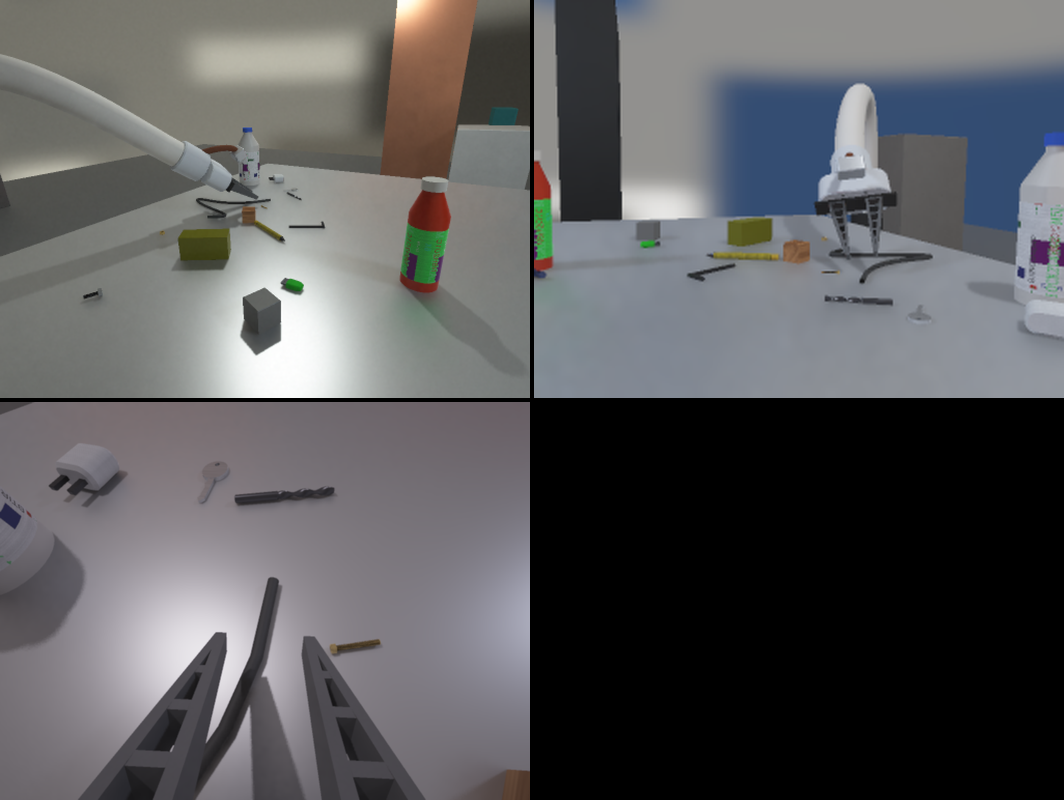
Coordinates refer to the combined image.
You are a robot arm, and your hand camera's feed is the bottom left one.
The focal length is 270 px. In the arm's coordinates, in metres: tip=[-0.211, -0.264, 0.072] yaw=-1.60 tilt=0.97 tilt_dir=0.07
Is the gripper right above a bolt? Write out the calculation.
Bolt: at (353, 645)
Spot straight below the gripper: (271, 662)
Offset right in the picture ≈ 0.040 m
Offset up in the picture ≈ 0.007 m
Picture right, in the arm's axes = (cos(yaw), sin(yaw)) = (cos(-1.60), sin(-1.60)) = (-0.029, -1.000)
Picture up, in the arm's axes = (-sin(yaw), cos(yaw)) = (1.000, -0.029)
Move = offset right · picture right + offset up · picture up = 0.040 · (-0.029, -1.000) + 0.007 · (1.000, -0.029) = (0.006, -0.040) m
New position = tip + move = (-0.211, -0.264) + (0.006, -0.040) = (-0.205, -0.304) m
Length of the move = √(0.006² + (-0.040)²) = 0.040 m
Lined up (within 0.02 m)? 0.040 ≥ 0.02, so no
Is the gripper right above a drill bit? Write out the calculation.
Drill bit: at (281, 495)
Spot straight below the gripper: (271, 662)
Offset right in the picture ≈ 0.005 m
Offset up in the picture ≈ 0.118 m
Picture right, in the arm's axes = (cos(yaw), sin(yaw)) = (cos(-1.60), sin(-1.60)) = (-0.029, -1.000)
Picture up, in the arm's axes = (-sin(yaw), cos(yaw)) = (1.000, -0.029)
Move = offset right · picture right + offset up · picture up = 0.005 · (-0.029, -1.000) + 0.118 · (1.000, -0.029) = (0.118, -0.008) m
New position = tip + move = (-0.211, -0.264) + (0.118, -0.008) = (-0.093, -0.272) m
Length of the move = √(0.118² + (-0.008)²) = 0.118 m
Lined up (within 0.02 m)? 0.118 ≥ 0.02, so no
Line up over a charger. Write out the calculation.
Charger: at (85, 469)
Spot straight below the gripper: (271, 662)
Offset right in the picture ≈ -0.148 m
Offset up in the picture ≈ 0.149 m
Picture right, in the arm's axes = (cos(yaw), sin(yaw)) = (cos(-1.60), sin(-1.60)) = (-0.029, -1.000)
Picture up, in the arm's axes = (-sin(yaw), cos(yaw)) = (1.000, -0.029)
Move = offset right · picture right + offset up · picture up = -0.148 · (-0.029, -1.000) + 0.149 · (1.000, -0.029) = (0.153, 0.144) m
New position = tip + move = (-0.211, -0.264) + (0.153, 0.144) = (-0.058, -0.120) m
Length of the move = √(0.153² + 0.144²) = 0.210 m
Lined up already (within 0.02 m)? 0.210 ≥ 0.02, so no
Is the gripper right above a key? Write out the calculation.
Key: at (212, 476)
Spot straight below the gripper: (271, 662)
Offset right in the picture ≈ -0.050 m
Offset up in the picture ≈ 0.148 m
Picture right, in the arm's axes = (cos(yaw), sin(yaw)) = (cos(-1.60), sin(-1.60)) = (-0.029, -1.000)
Picture up, in the arm's axes = (-sin(yaw), cos(yaw)) = (1.000, -0.029)
Move = offset right · picture right + offset up · picture up = -0.050 · (-0.029, -1.000) + 0.148 · (1.000, -0.029) = (0.149, 0.046) m
New position = tip + move = (-0.211, -0.264) + (0.149, 0.046) = (-0.062, -0.218) m
Length of the move = √(0.149² + 0.046²) = 0.156 m
Lined up (within 0.02 m)? 0.156 ≥ 0.02, so no
